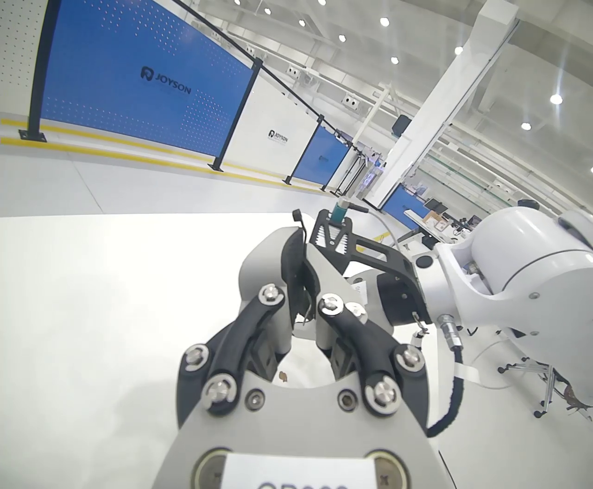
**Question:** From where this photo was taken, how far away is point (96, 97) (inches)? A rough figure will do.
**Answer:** Roughly 53 in.

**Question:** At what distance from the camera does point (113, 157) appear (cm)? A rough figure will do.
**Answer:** Roughly 166 cm.

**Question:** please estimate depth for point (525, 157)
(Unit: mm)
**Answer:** 4361 mm.

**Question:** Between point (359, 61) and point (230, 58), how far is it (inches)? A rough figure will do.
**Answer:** Roughly 187 in in a straight line.

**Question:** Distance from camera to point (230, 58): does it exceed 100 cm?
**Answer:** Yes

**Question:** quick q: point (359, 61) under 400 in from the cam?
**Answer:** Yes

